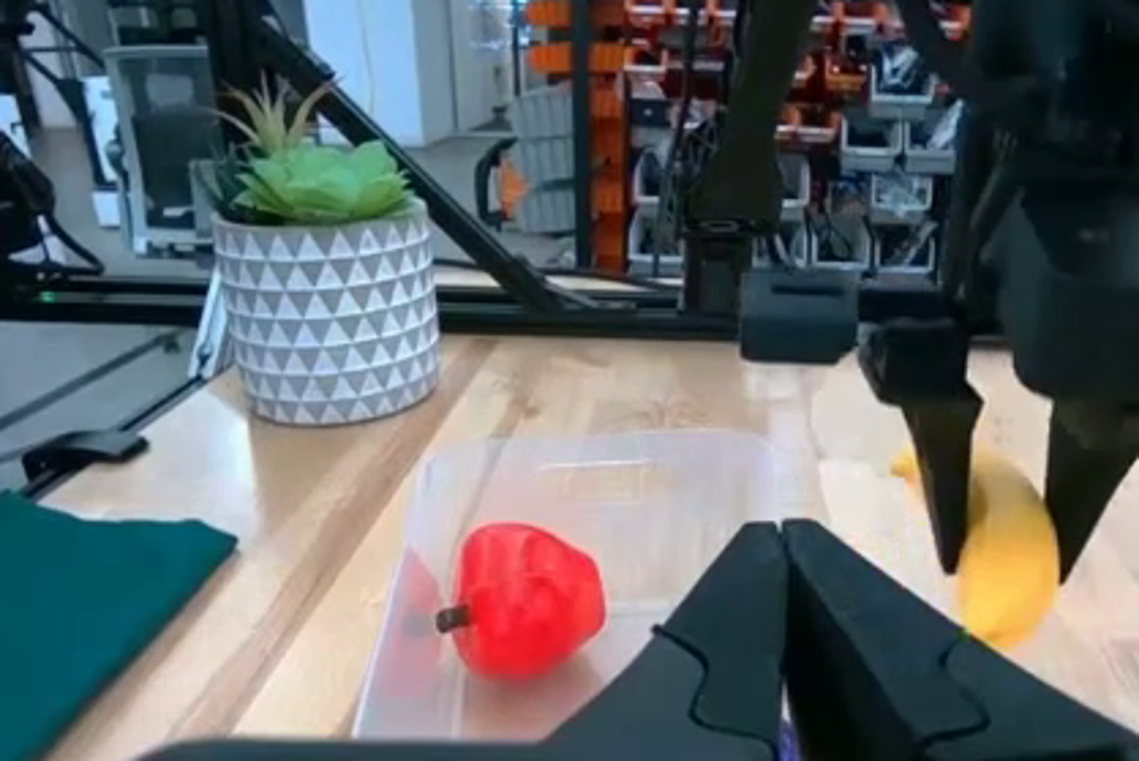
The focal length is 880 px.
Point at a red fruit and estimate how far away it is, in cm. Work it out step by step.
Pixel: (527, 615)
Opposite edges: (500, 678), (549, 536)
Apparent span = √((549 − 500)² + (678 − 536)²) = 150 px
True span ≈ 5.6 cm
Depth = focal length × true span ÷ apparent span = 880 × 5.6 ÷ 150 = 32.9 cm
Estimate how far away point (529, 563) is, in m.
0.34
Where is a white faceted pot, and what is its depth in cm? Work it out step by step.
Pixel: (325, 287)
Opposite edges: (229, 325), (436, 308)
Apparent span = √((436 − 229)² + (325 − 308)²) = 208 px
True span ≈ 12.6 cm
Depth = focal length × true span ÷ apparent span = 880 × 12.6 ÷ 208 = 53.3 cm
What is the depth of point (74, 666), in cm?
33.6
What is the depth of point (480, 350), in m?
0.70
